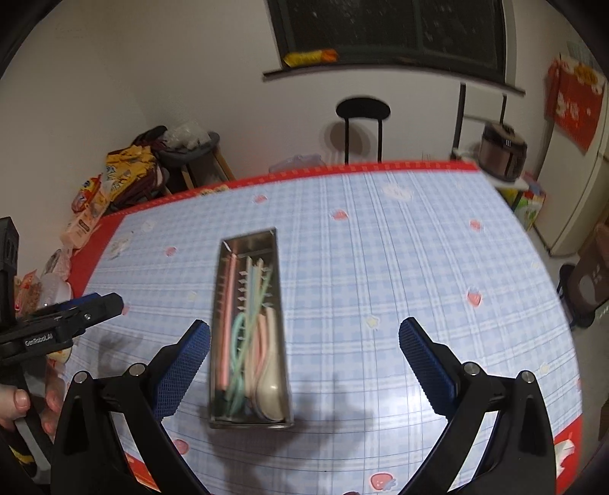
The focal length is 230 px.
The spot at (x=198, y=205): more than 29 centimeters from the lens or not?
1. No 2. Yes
2. Yes
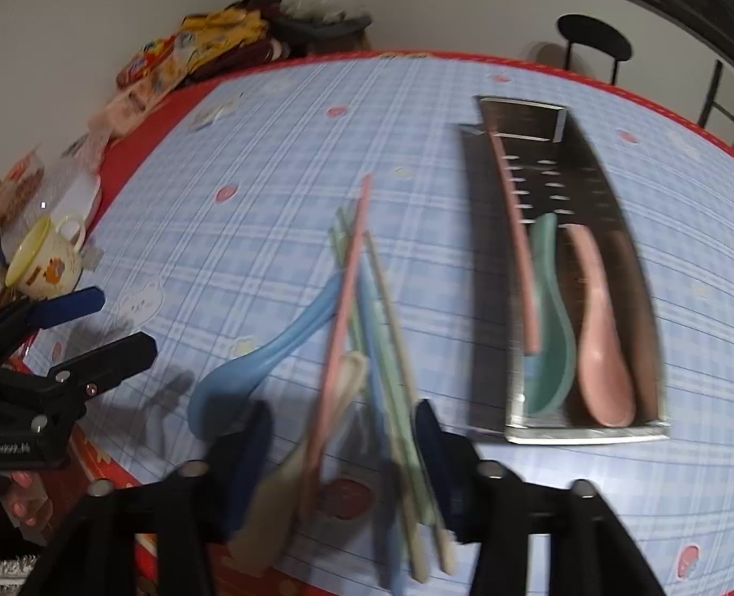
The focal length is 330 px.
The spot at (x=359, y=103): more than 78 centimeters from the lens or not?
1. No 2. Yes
1. No
